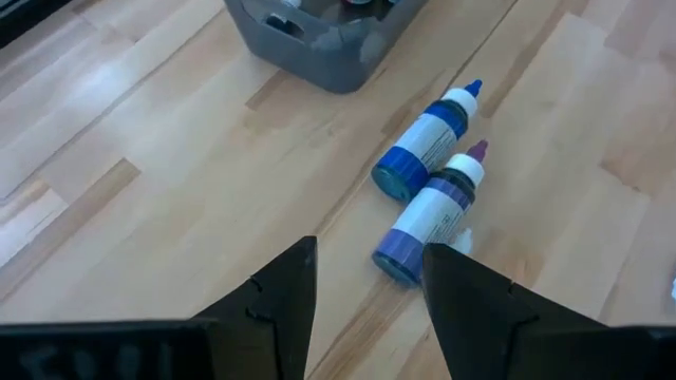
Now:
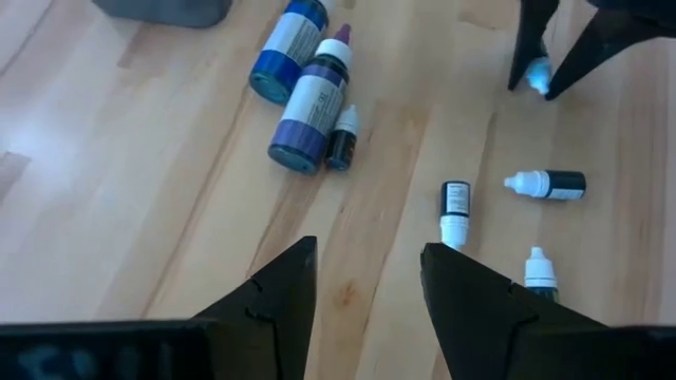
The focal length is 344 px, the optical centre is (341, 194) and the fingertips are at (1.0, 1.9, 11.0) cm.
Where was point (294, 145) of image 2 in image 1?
[401, 261]
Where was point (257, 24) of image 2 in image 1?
[389, 105]
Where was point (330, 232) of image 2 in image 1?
[408, 356]
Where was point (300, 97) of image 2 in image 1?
[420, 211]
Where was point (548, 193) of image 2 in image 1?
out of view
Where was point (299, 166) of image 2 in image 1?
[398, 276]
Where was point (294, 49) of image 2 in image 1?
[427, 154]
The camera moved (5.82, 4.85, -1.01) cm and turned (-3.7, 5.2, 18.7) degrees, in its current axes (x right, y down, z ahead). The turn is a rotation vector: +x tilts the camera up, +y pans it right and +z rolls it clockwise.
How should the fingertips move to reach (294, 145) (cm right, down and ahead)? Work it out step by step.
Same point in image 1: (401, 261)
Lens distortion: small
Without the rotation = (401, 261) rotated by (3.7, -5.2, -18.7) degrees = (384, 221)
Disparity in x = 384 - 294 = 90 px
Pixels from centre = 384 - 341 = 43 px
Depth = (focal length * move right - pixels from centre * move ahead) / disparity = (344 * 5.82 - 43 * (-1.01)) / 90 = (2002.08 - (-43.43)) / 90 = 2045.51 / 90 = 22.7 cm
Right of the camera = (x - centre x) * depth / focal length = (294 - 341) * 22.7 / 344 = -3.1 cm
Down from the camera = (y - centre y) * depth / focal length = (145 - 194) * 22.7 / 344 = -3.2 cm
Offset = (right, down, depth) - fingertips = (-3.1, -3.2, 22.7) - (1.0, 1.9, 11.0) = (-4.1, -5.1, 11.7) cm
Between the fingers? no
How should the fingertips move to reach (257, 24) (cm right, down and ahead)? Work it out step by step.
Same point in image 1: (389, 105)
Lens distortion: small
Without the rotation = (389, 105) rotated by (3.7, -5.2, -18.7) degrees = (324, 76)
Disparity in x = 324 - 257 = 67 px
Pixels from centre = 324 - 341 = -17 px
Depth = (focal length * move right - pixels from centre * move ahead) / disparity = (344 * 5.82 - (-17) * (-1.01)) / 67 = (2002.08 - 17.17) / 67 = 1984.91 / 67 = 29.6 cm
Right of the camera ≈ -7.3 cm
Down from the camera ≈ -14.8 cm
Offset = (right, down, depth) - fingertips = (-7.3, -14.8, 29.6) - (1.0, 1.9, 11.0) = (-8.3, -16.7, 18.6) cm
Between the fingers? no
